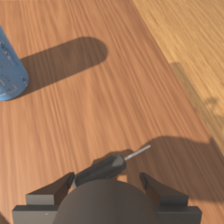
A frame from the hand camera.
Question: Which lies at the greater depth: the surface at <3, 113> or the screwdriver seen at <104, 168>?
Answer: The surface at <3, 113>

Question: Along the viewing direction, how far away is the surface at <142, 43>?
Answer: About 11.5 in

Question: So how far away from us is the surface at <100, 140> in this picture?
Answer: About 7.4 in

Question: The surface at <50, 82> — depth?
Answer: About 8.4 in

Question: Say how far the screwdriver seen at <104, 168> is from the surface at <100, 140>.
Answer: About 1.7 in

